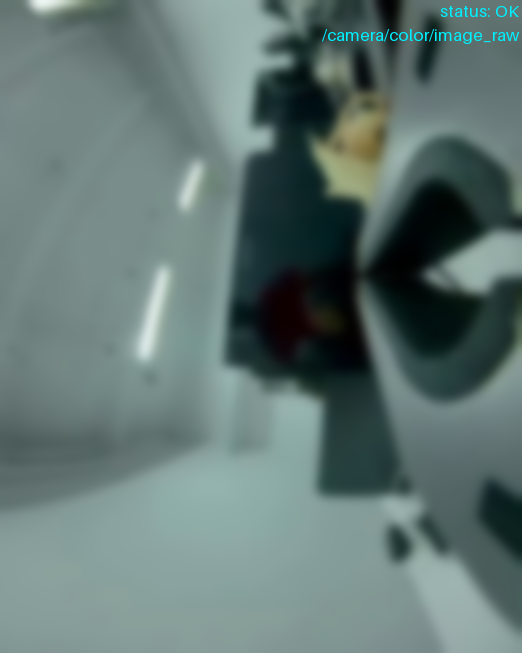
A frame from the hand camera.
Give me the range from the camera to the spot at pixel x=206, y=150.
10.8 feet
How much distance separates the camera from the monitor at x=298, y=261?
1.6 feet
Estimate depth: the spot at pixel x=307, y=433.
11.1 feet
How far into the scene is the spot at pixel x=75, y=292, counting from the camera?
6.4 feet
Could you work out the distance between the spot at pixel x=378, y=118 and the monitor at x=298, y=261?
1.3 feet
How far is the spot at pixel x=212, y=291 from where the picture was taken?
13.0 feet
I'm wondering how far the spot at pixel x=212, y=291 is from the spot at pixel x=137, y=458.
9.7 feet
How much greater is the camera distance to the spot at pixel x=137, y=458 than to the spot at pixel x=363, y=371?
7.1 feet
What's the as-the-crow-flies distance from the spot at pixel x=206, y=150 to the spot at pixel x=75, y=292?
11.6 feet
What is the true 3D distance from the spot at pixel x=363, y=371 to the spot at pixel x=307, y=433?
11.2 feet
